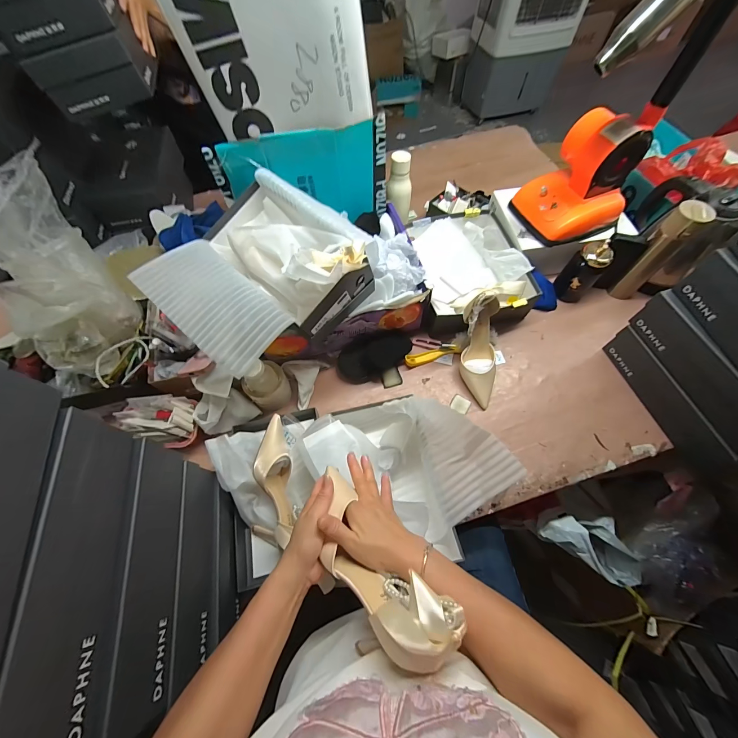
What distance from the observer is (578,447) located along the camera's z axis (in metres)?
0.665

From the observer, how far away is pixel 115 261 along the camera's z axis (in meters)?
0.750

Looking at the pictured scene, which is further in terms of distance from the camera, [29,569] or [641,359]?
[641,359]

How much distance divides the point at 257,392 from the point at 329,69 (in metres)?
0.603

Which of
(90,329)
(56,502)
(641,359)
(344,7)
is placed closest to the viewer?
(56,502)

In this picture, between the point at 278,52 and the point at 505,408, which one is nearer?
the point at 278,52

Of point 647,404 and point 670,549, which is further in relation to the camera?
point 670,549

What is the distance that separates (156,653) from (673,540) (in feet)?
3.649

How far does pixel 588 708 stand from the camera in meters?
0.259

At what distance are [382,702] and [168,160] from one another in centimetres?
126.8

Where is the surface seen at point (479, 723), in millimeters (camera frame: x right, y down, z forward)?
(76, 245, 219)

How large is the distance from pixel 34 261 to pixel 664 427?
4.222 feet

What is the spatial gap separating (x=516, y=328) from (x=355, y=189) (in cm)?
51.6

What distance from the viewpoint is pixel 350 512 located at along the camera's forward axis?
0.422m

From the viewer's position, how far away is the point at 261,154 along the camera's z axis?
62.9 cm

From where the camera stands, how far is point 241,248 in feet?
1.976

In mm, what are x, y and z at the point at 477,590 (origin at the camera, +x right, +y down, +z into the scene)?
(121, 248, 354)

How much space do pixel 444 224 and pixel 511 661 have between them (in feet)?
2.857

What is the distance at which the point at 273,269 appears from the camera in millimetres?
590

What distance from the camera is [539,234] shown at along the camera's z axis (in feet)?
2.514

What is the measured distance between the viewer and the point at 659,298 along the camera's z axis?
60.7cm

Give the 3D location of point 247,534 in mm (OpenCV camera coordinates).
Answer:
(-234, 319, 609)

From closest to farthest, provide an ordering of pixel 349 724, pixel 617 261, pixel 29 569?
pixel 349 724 → pixel 29 569 → pixel 617 261
